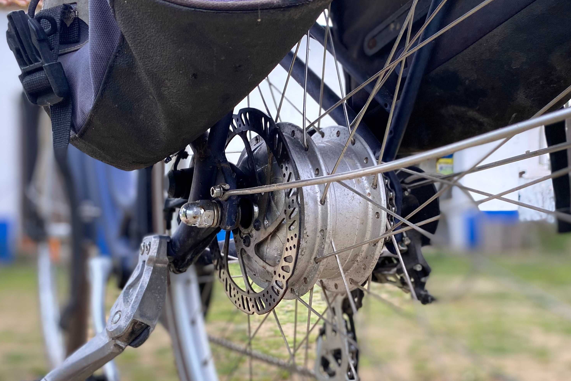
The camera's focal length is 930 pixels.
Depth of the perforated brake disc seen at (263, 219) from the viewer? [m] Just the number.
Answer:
0.74
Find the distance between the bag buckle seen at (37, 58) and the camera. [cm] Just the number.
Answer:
71
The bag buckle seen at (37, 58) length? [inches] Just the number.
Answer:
3
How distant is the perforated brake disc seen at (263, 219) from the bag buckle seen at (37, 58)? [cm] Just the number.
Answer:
21
